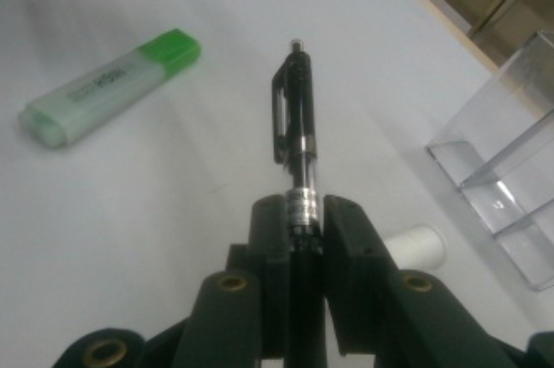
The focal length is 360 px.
Input: If the highlighter seen at (110, 82) slid steadily leftward across the picture while the pen seen at (294, 107) stayed put, would their side-to-side gap shrink at first?
(A) yes
(B) no
Output: (B) no
Input: Is the strip of image to the left of the organizer seen at (534, 167) narrower than the strip to its right?
(A) no
(B) yes
Output: (A) no
Input: To line the highlighter seen at (110, 82) up horizontally with the pen seen at (294, 107) in the image, which way should it not slide, left or right?
(A) right
(B) left
Output: (B) left
Input: Flicking between left and right images of a stereo camera here, which would appear to jump more: the highlighter seen at (110, 82) or the pen seen at (294, 107)?
(A) the highlighter
(B) the pen
Output: (B) the pen
